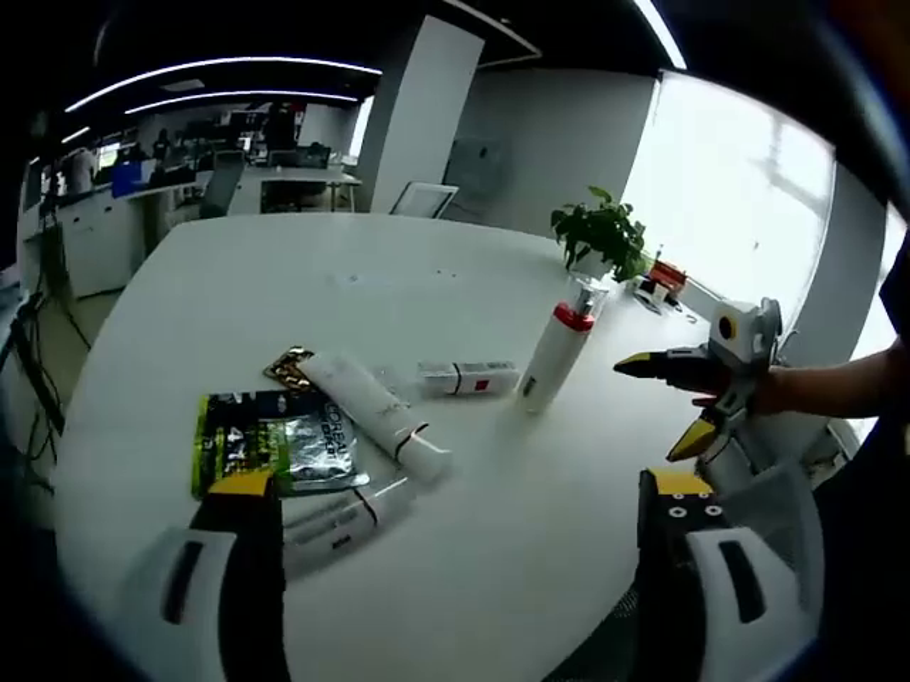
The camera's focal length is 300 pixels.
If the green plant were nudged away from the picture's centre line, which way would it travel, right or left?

right

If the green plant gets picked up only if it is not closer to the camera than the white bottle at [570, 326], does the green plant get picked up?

yes

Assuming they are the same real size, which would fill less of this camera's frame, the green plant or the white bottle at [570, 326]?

the green plant

